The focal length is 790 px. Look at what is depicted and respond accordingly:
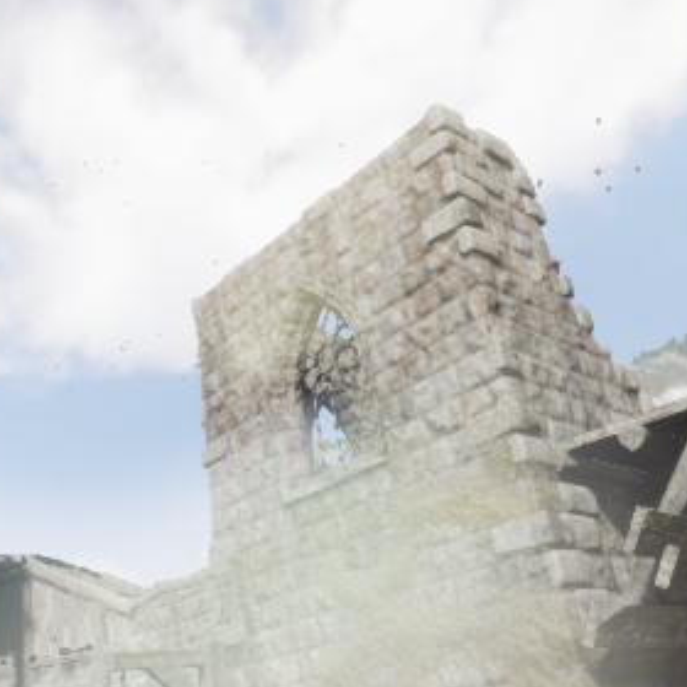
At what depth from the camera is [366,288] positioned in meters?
11.4

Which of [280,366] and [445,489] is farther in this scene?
[280,366]

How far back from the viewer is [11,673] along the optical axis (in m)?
21.8

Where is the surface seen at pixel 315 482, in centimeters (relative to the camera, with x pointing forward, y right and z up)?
(1122, -44, -202)

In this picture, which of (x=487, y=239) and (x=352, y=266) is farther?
(x=352, y=266)

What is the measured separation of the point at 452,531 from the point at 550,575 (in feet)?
4.45

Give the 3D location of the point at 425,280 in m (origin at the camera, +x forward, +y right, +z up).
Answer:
(10.61, 1.05, 0.80)

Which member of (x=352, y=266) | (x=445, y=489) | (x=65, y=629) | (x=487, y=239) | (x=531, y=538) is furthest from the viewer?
(x=65, y=629)

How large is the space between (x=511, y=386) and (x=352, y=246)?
11.9 feet

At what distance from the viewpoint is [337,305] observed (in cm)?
1175

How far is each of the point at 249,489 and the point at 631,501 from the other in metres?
5.58

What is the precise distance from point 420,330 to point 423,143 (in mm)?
2709

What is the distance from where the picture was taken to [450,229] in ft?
34.3

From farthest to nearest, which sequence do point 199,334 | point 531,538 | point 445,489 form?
point 199,334 → point 445,489 → point 531,538

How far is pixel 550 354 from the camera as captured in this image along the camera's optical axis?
1045 cm

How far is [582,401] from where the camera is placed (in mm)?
10526

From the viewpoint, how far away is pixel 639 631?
822cm

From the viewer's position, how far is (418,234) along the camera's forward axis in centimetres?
1090

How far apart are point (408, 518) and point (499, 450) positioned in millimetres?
1551

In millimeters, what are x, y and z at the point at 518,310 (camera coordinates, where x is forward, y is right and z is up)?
(10340, 2206, 396)

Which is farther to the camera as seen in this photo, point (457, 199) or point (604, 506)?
point (457, 199)

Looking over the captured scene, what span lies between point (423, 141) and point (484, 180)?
1.01m

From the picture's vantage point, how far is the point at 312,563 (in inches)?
430
